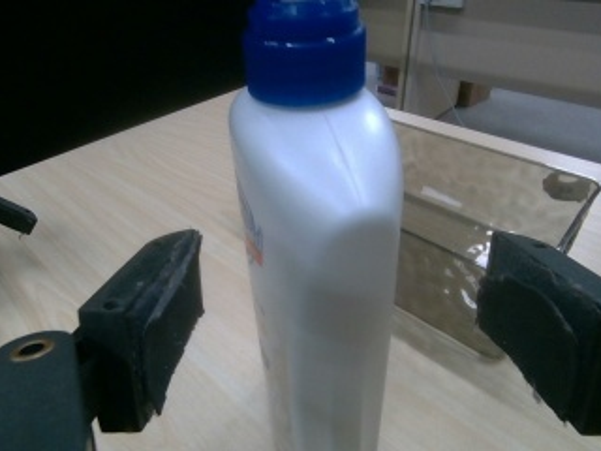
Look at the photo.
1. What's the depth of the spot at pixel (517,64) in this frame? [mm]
1425mm or so.
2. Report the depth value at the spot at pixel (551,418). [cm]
It's roughly 24.9cm from the lens.
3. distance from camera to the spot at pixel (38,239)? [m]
0.410m or so.
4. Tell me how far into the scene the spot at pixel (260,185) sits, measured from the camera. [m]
0.114m, roughly.
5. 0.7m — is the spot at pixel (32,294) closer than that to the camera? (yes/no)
Yes
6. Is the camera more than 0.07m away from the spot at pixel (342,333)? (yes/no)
Yes
